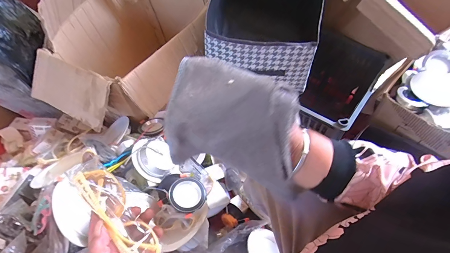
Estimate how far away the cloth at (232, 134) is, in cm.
32.8
